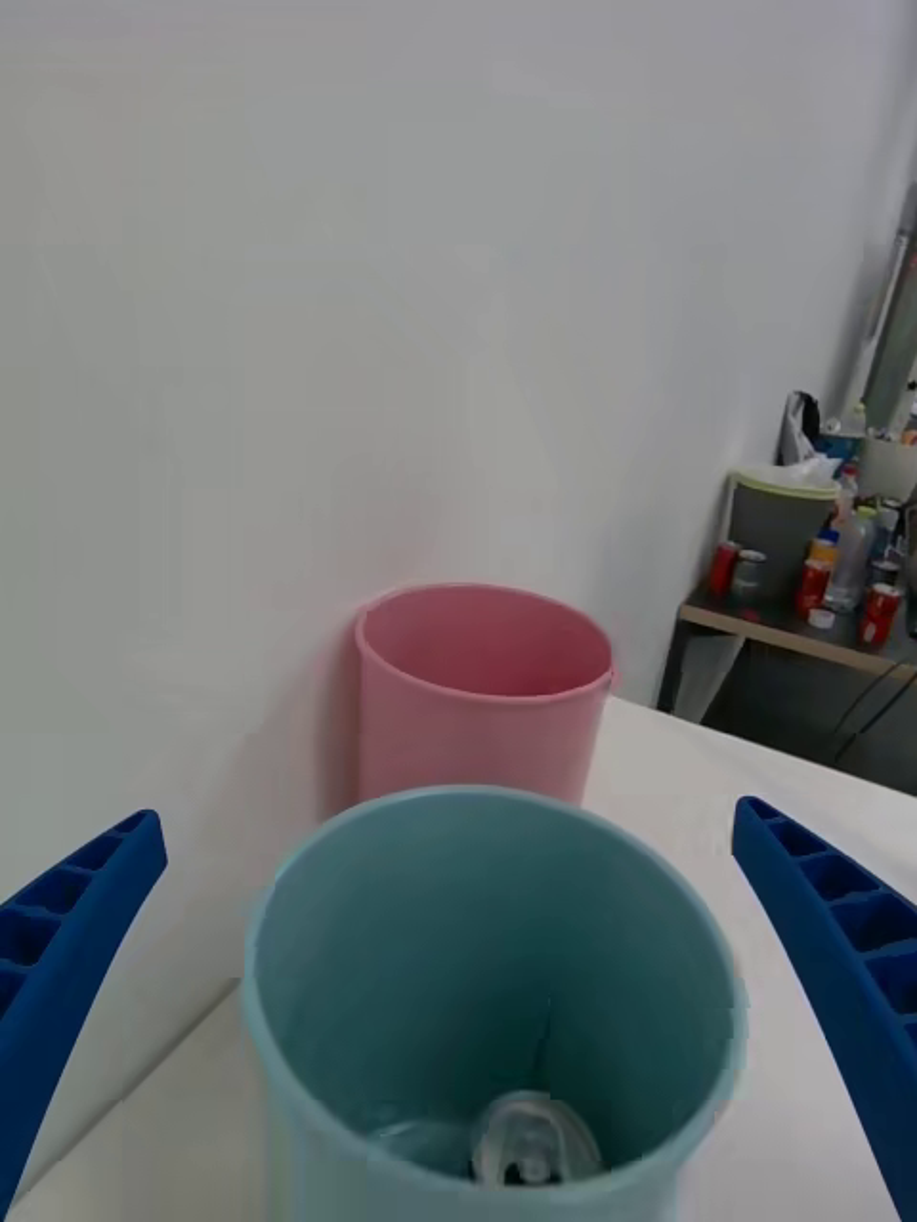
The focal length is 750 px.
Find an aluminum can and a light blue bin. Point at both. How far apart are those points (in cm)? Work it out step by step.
Aluminum can: at (522, 1148), depth ≈ 36.1 cm
Light blue bin: at (497, 995), depth ≈ 36.7 cm
Gap across the image ≈ 7.3 cm
Depth gap = 36.7 - 36.1 = 0.6 cm
Total distance = √(gap across the image² + depth gap²) = √(7.3² + 0.6²) = 7.3 cm
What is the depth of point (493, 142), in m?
0.48
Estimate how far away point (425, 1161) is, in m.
0.39
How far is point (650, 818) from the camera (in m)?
0.68
